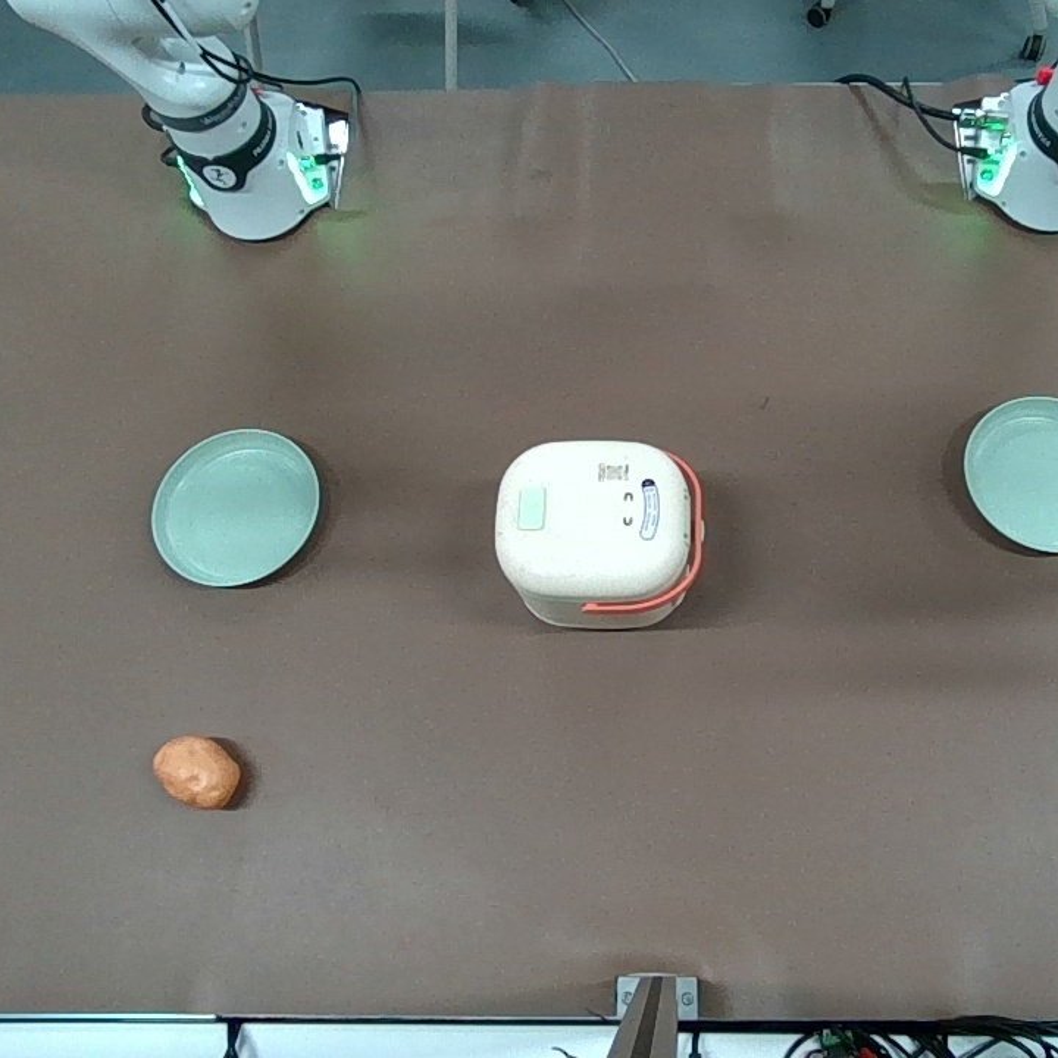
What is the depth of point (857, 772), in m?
1.034
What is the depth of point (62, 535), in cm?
114.9
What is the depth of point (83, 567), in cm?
113.6
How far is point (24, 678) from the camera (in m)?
1.091
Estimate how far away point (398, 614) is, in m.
1.111
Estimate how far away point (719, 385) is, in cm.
120.4
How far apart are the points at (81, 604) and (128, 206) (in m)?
0.564
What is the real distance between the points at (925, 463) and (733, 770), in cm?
43.4
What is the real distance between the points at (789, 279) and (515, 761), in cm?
69.3
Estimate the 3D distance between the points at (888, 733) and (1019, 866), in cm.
18.2
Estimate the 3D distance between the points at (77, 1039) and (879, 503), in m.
1.016
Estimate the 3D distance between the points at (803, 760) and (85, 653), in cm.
81.4
